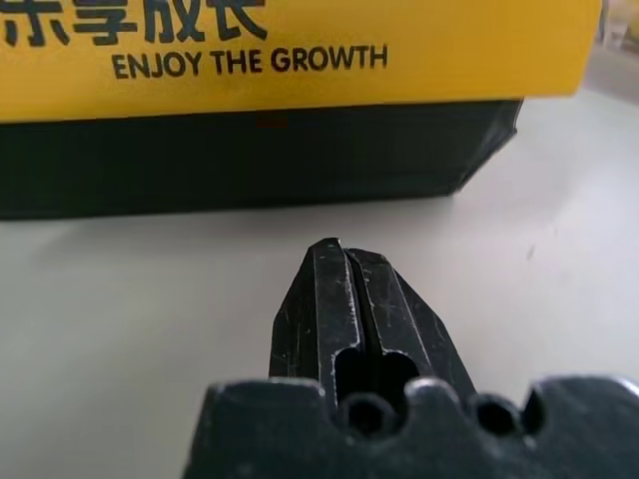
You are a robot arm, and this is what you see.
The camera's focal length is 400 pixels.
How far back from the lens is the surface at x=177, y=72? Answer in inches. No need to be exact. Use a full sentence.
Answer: The surface at x=177, y=72 lies at roughly 4 inches from the camera.
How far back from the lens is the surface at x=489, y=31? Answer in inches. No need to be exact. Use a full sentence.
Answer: The surface at x=489, y=31 lies at roughly 4 inches from the camera.
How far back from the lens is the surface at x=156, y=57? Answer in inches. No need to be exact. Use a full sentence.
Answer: The surface at x=156, y=57 lies at roughly 4 inches from the camera.
